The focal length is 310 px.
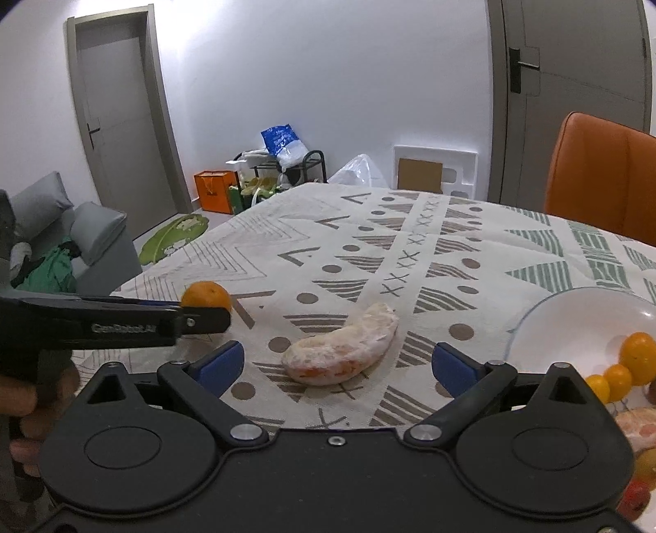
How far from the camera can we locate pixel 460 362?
0.104 meters

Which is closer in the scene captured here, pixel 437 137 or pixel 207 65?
pixel 437 137

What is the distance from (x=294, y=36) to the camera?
4.753 feet

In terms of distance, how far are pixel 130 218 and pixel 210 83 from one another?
127.9 centimetres

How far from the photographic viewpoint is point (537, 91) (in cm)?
103.0

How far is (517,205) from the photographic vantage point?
1.386m

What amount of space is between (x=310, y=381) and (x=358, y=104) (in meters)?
1.703

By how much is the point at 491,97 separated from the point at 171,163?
7.933 feet

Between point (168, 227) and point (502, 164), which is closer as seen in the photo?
point (502, 164)

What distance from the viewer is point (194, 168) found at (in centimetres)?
244.6

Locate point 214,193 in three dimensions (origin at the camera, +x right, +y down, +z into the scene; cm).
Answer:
(-100.0, -62.8, 230.2)

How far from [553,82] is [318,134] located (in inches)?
54.81

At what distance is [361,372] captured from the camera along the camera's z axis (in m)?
0.194

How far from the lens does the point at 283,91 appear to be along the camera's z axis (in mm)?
1707

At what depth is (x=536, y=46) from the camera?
0.898 m

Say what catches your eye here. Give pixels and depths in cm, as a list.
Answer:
- grey sofa (82,241): 120.5 cm
- peeled pomelo segment (342,351): 18.8 cm
- white bowl (574,311): 16.8 cm

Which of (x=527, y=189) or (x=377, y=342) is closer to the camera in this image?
(x=377, y=342)

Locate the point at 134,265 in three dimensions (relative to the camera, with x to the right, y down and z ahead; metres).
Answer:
(-1.058, -0.030, 1.351)
